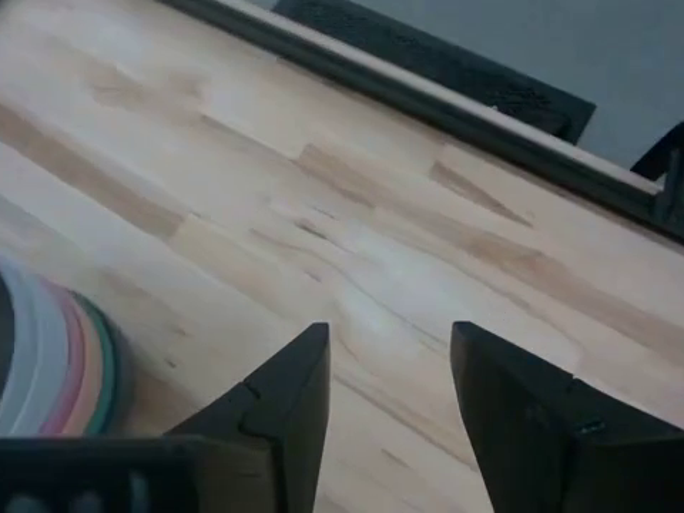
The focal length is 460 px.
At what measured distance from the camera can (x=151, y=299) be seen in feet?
1.356

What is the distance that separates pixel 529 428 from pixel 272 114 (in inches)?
17.33

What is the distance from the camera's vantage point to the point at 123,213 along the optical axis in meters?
0.444

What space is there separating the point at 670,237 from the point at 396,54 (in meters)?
0.576

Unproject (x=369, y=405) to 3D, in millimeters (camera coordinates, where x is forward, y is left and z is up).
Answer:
(369, -22, -119)

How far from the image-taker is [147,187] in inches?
17.72

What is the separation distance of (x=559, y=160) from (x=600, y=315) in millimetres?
140

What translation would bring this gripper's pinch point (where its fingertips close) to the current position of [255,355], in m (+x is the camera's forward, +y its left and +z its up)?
(0.281, 0.084, -0.064)

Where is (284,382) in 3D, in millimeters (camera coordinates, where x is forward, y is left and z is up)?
(74, 9, -20)

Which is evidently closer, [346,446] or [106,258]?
[346,446]

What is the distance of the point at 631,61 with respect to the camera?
1.465 m

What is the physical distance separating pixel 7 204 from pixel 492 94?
69.7 centimetres

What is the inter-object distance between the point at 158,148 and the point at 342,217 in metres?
0.202

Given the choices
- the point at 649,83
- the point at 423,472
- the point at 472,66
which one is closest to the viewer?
the point at 423,472

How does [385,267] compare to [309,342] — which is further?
[385,267]

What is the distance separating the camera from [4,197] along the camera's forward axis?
0.460 metres

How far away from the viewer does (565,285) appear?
0.385 metres

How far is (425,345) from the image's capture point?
14.97 inches

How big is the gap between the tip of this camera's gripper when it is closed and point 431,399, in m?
0.281

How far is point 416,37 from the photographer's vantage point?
0.825 m

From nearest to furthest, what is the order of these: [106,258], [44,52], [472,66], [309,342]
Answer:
[309,342], [106,258], [44,52], [472,66]

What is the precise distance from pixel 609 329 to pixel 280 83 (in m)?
0.382

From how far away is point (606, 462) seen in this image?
5.1 cm

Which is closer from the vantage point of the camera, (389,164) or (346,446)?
(346,446)

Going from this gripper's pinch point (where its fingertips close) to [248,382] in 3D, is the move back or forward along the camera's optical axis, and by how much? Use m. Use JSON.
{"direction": "back", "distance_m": 0.034}

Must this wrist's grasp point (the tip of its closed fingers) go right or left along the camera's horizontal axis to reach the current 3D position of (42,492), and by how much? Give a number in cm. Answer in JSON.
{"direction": "left", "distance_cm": 3.5}

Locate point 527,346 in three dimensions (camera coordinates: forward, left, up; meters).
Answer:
(0.373, -0.151, -0.074)
